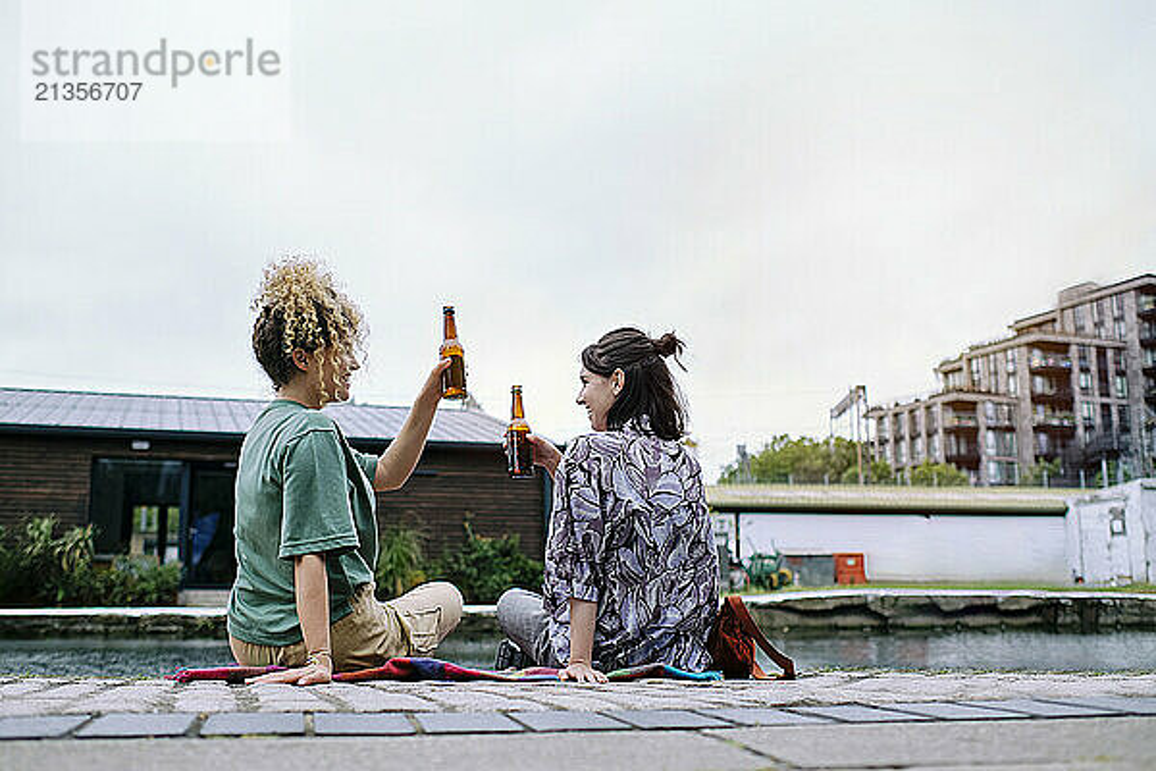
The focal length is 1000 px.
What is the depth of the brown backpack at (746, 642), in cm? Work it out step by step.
Opposite edges: (724, 596), (793, 679)
Physical size ≈ 33.9 cm
Size in pixels = √((793 - 724)² + (679 - 596)²) = 108 px
Depth = focal length × physical size / size in pixels = 1000 × 33.9 / 108 = 313.9 cm
